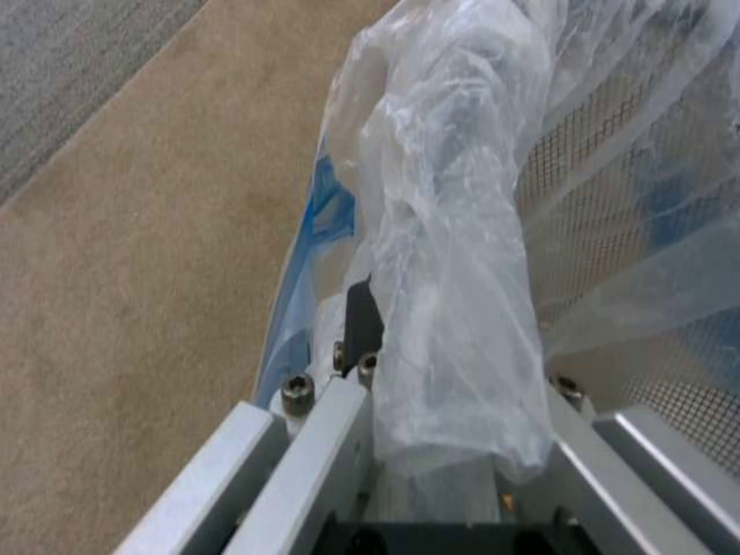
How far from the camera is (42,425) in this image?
40.3cm

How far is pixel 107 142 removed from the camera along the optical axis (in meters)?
0.53

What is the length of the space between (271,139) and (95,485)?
381 millimetres

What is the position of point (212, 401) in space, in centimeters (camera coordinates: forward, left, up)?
(42.0, 17.7, -10.3)

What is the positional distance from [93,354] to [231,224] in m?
0.20

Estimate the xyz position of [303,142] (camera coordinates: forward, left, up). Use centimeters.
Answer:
(54.5, 9.6, 15.0)

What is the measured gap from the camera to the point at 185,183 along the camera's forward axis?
51.2 centimetres

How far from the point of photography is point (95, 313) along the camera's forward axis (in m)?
0.45

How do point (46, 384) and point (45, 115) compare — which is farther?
point (45, 115)

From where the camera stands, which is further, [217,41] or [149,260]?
[217,41]

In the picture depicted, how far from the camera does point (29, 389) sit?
41.6 cm

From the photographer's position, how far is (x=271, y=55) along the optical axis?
60.4cm

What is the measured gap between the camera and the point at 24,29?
67.3 centimetres

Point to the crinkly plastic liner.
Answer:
(455,254)

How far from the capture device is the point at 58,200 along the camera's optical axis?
0.50 m

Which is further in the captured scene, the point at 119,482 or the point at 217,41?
the point at 217,41

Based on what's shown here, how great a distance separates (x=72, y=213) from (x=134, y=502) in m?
0.30

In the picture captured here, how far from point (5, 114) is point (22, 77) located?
0.06 m
